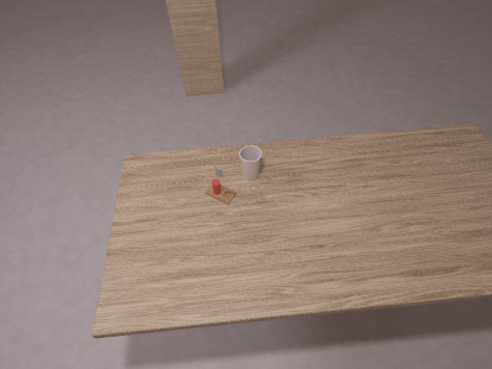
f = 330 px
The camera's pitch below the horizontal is 53°.
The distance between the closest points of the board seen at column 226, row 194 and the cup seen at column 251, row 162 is 5.7 cm.
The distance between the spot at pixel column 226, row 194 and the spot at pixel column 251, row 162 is 13.7 cm.
